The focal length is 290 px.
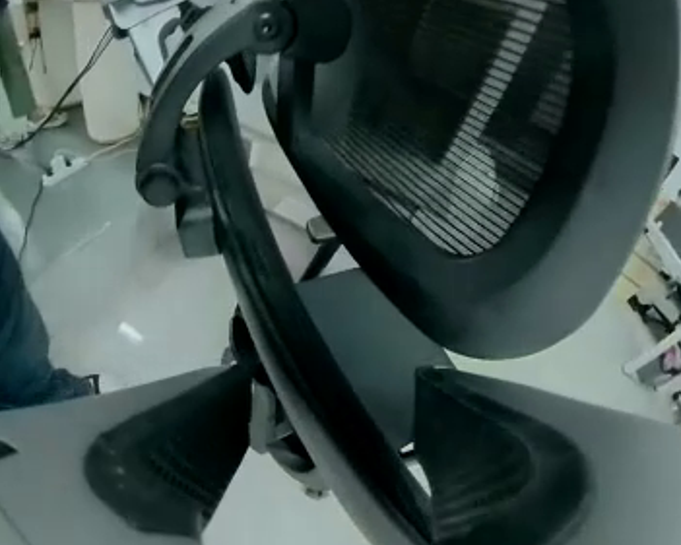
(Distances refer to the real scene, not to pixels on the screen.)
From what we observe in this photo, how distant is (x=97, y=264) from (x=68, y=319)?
10.34 inches

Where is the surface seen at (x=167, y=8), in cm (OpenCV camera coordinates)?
(-15.3, -22.8, 17.2)

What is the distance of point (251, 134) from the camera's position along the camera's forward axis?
2.894ft

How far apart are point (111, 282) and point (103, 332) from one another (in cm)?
22.8

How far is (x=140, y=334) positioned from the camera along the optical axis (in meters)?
1.027

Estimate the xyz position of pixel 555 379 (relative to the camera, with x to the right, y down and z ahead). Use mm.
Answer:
(1256, 659, 1510)

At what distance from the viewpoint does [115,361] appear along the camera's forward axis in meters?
0.933

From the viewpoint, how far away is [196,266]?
4.179 ft

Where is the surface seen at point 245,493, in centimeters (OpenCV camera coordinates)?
(-29.8, 73.6, 84.5)

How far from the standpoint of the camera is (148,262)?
119.2cm

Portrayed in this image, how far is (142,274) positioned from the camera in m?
1.158

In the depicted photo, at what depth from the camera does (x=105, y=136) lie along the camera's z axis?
1.165 m

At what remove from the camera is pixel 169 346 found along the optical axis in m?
1.048

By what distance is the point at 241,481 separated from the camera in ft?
2.828
